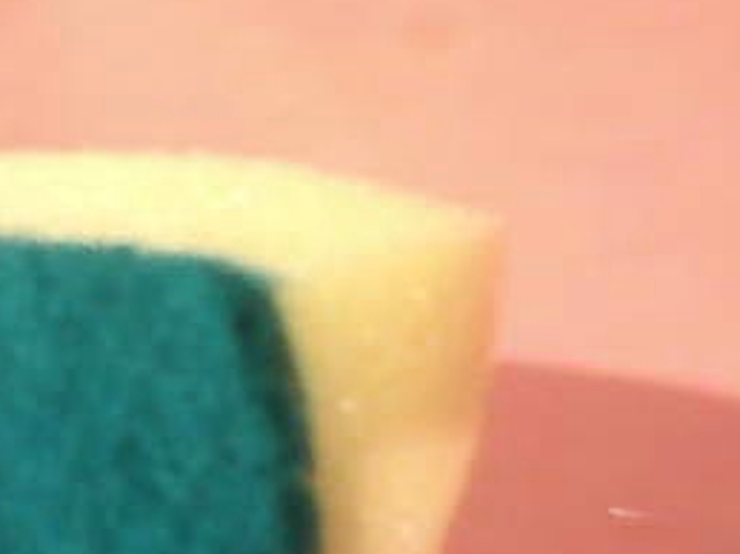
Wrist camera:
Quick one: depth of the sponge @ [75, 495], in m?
0.090
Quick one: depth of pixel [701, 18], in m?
0.319
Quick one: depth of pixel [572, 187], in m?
0.303
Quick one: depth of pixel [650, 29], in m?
0.320
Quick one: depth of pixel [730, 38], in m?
0.314
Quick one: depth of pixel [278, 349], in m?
0.082
